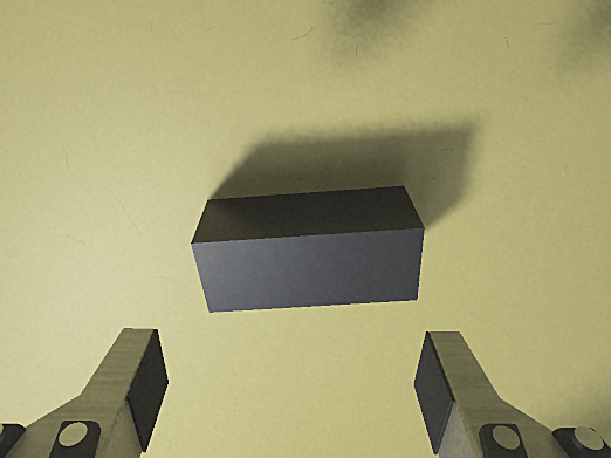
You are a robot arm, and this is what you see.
**Question:** Identify the one closer to the camera: the block at 309,250 or the spot at 86,343.
**Answer:** the block at 309,250

**Question:** which is nearer, the spot at 94,63 or the spot at 170,192
**Answer:** the spot at 94,63

**Question:** What's the length of the vector from the block at 309,250 to the spot at 149,134?
**Answer:** 7.5 cm

**Question:** Order the spot at 149,134 and the spot at 114,282 by distance to the camera: which is closest?
**Answer:** the spot at 149,134

**Question:** Pick the farther one: the spot at 166,278 or the spot at 400,47.
**Answer:** the spot at 166,278

